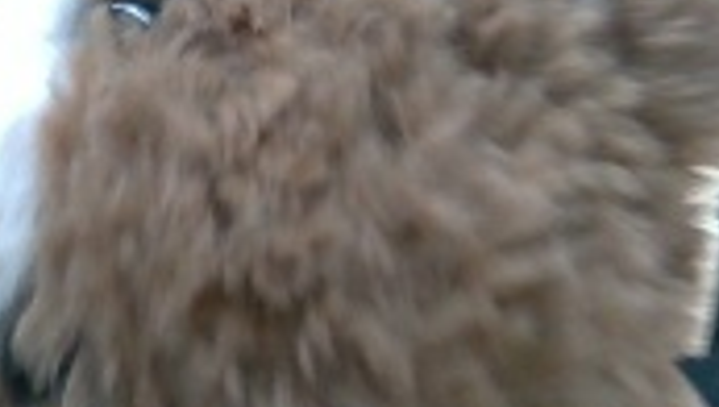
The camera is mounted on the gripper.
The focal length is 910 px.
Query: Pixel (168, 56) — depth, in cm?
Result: 8.8cm
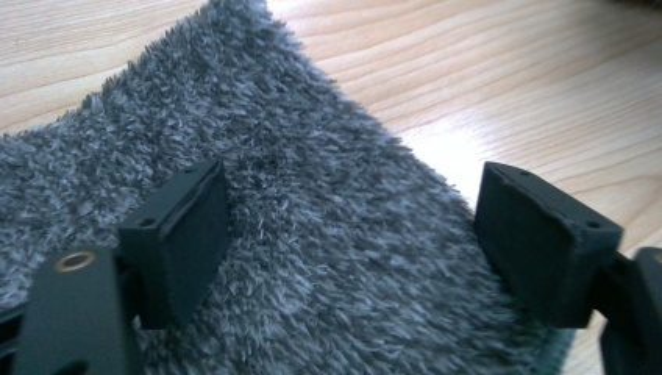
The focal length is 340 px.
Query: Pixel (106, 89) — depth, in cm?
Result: 10.7cm
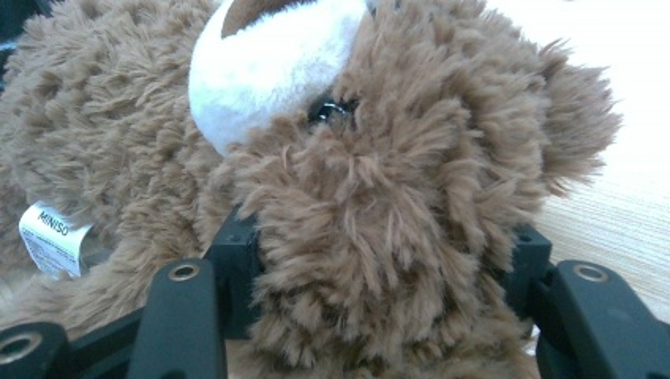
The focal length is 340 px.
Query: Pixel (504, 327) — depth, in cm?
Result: 7.4cm
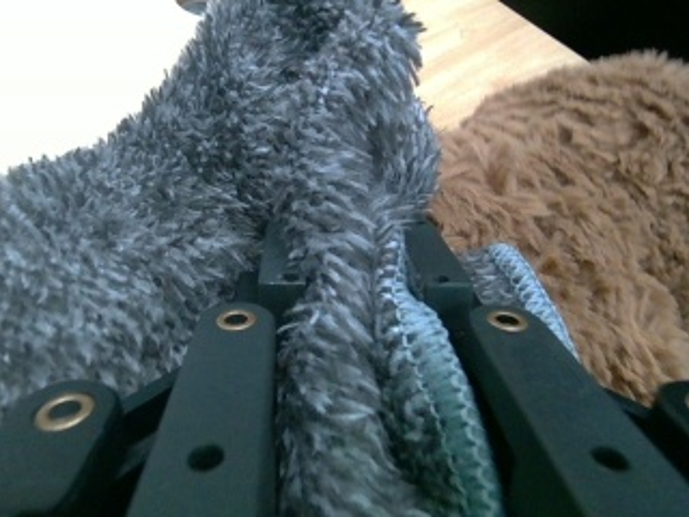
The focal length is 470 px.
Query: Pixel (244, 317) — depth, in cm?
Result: 7.9cm
